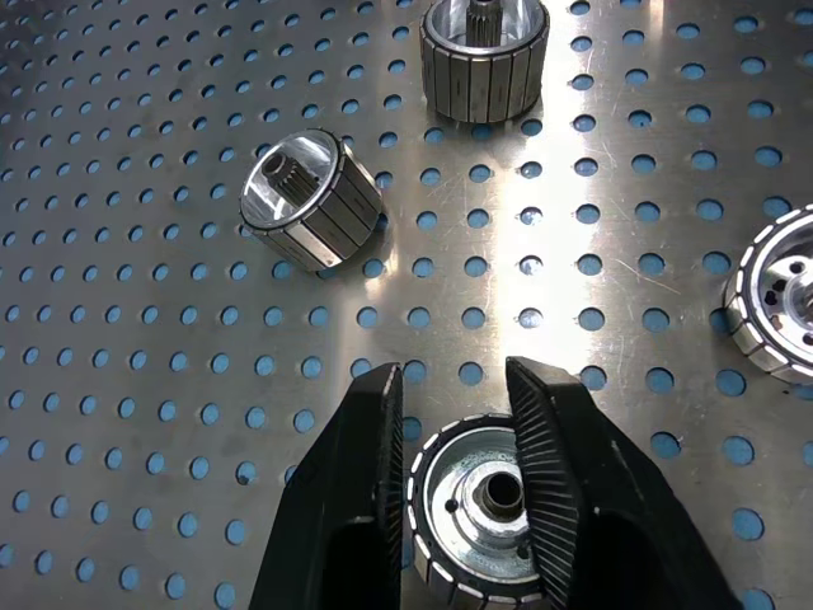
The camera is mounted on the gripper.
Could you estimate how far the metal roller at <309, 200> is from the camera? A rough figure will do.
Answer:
~5 inches.
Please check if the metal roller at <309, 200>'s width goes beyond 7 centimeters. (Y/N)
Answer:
N.
